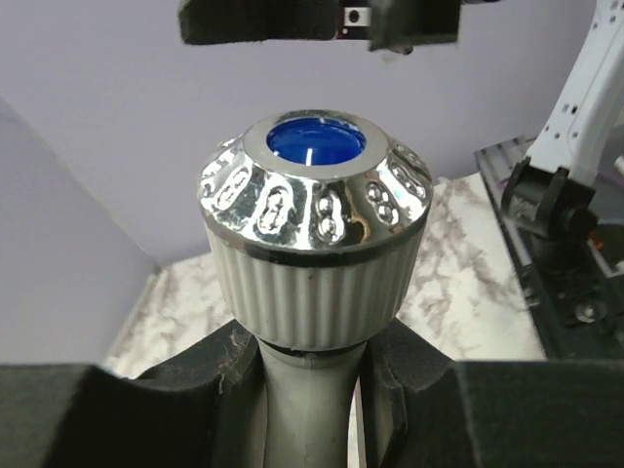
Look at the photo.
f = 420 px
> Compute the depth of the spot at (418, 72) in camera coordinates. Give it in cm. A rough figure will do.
About 70 centimetres.
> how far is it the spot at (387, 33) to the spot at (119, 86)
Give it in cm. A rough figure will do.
The distance is about 75 centimetres.
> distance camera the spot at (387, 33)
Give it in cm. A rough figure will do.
It's about 14 centimetres away.
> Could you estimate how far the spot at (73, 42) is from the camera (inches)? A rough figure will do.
The depth is 28 inches.
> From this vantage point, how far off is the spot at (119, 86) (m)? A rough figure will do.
Around 0.76 metres.
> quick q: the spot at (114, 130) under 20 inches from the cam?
no
